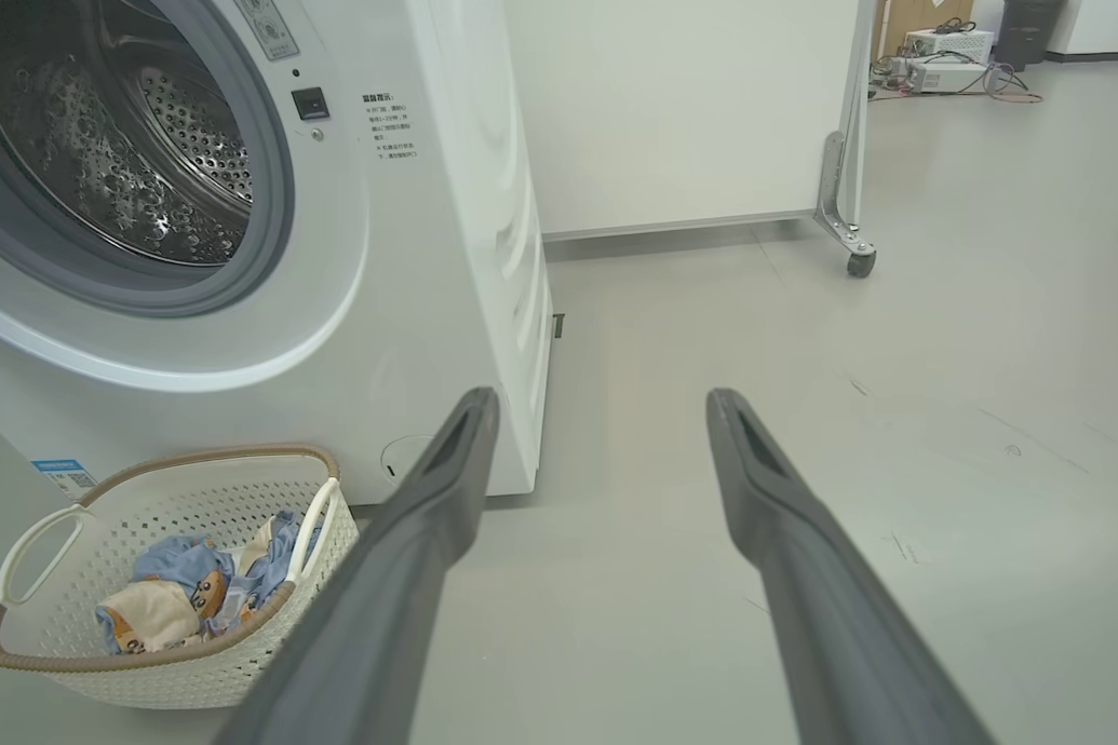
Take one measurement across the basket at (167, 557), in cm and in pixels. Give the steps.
True size ~ 25.1 cm
Edges: (164, 459), (174, 707)
Size in pixels = sqrt((174 - 164)**2 + (707 - 459)**2) = 248 px
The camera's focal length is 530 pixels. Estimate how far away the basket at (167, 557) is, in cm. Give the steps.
Distance from the camera = focal length * true size / size in pixels = 530 * 25.1 / 248 = 53.6 cm
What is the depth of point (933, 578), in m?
0.520
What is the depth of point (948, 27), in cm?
251.5
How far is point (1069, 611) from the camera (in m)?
0.476
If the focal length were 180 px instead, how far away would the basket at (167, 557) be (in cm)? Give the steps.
Distance from the camera = focal length * true size / size in pixels = 180 * 25.1 / 248 = 18.2 cm
